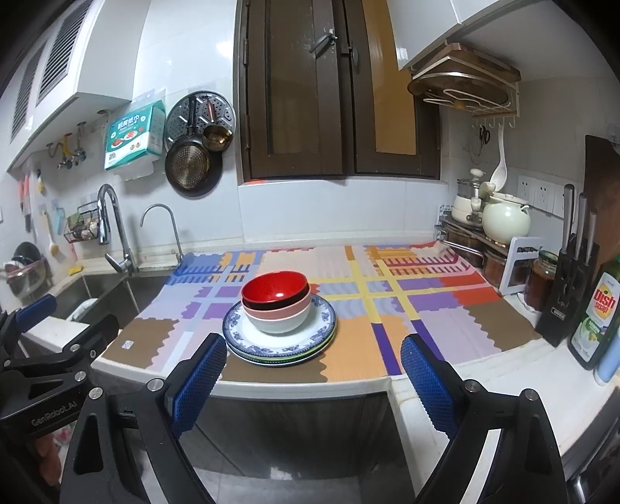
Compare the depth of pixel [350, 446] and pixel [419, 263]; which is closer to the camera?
pixel [350, 446]

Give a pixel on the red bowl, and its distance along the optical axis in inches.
[275, 289], 17.7 inches

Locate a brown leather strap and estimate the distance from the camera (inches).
can't see any brown leather strap

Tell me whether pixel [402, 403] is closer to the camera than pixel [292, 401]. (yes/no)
yes

